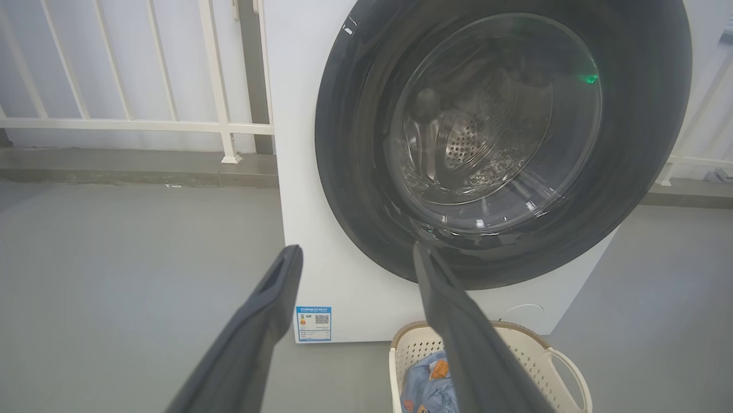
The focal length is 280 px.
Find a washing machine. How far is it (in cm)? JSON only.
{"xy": [479, 115], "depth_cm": 41.7}
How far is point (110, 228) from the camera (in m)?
0.83
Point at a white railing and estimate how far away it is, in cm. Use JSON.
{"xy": [222, 127], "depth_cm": 101.4}
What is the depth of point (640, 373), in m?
0.58
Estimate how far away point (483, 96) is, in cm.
39.9
